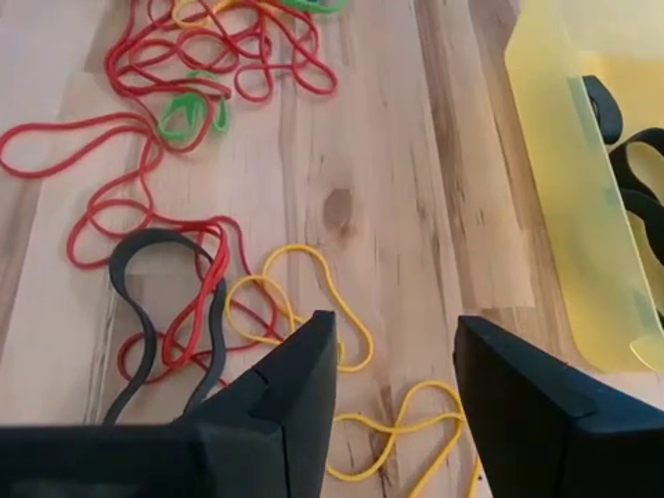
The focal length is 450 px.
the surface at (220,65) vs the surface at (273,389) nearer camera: The surface at (273,389).
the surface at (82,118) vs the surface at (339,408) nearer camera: The surface at (339,408).
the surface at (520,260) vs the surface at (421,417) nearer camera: The surface at (421,417).
